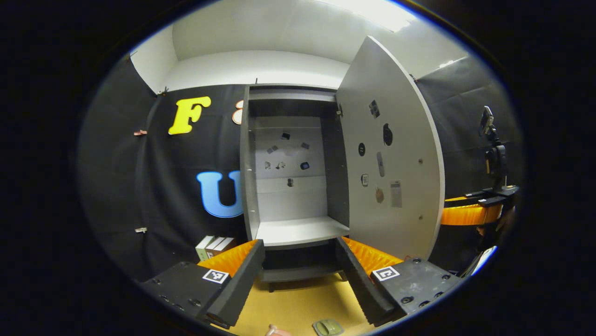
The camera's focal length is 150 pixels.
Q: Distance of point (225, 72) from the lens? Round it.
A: It's about 92 centimetres away.
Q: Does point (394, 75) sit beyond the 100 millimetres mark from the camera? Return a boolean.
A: True
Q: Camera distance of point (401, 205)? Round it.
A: Depth: 26 centimetres.
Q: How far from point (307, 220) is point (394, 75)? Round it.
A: About 73 centimetres.
